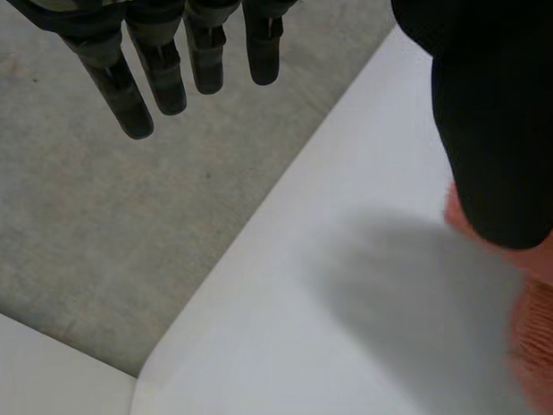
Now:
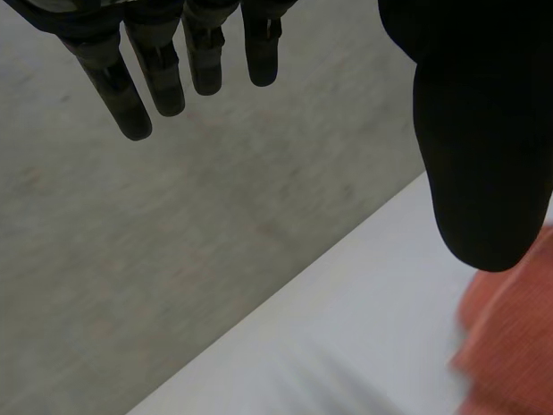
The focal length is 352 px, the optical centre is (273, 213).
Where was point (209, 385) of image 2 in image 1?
[278, 222]
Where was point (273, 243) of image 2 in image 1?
[305, 68]
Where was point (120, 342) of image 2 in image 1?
[177, 213]
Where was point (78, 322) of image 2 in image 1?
[129, 204]
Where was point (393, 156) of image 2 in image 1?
out of view
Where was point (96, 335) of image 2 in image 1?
[151, 213]
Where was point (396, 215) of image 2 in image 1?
out of view
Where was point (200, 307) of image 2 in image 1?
[245, 159]
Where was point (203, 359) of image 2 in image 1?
[264, 208]
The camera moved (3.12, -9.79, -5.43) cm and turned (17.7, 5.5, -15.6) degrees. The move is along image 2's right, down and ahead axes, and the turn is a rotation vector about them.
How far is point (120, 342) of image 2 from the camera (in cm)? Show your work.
Same point in image 1: (177, 213)
Lens distortion: small
Corrected for the turn = (177, 213) rotated by (-17.7, -5.5, 15.6) degrees = (124, 292)
Shift in y = 292 - 342 = -50 px
Pixels from centre = 292 - 213 = 79 px
Depth = (focal length * move down - pixels from centre * move ahead) / shift = (352 * (-9.79) - 79 * (-5.43)) / (-50) = (-3446.08 - (-428.97)) / (-50) = -3017.11 / (-50) = 60.3 cm
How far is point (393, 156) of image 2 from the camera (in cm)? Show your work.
Same point in image 1: out of view, so can't triangulate
Depth by eye ~ 76.8 cm
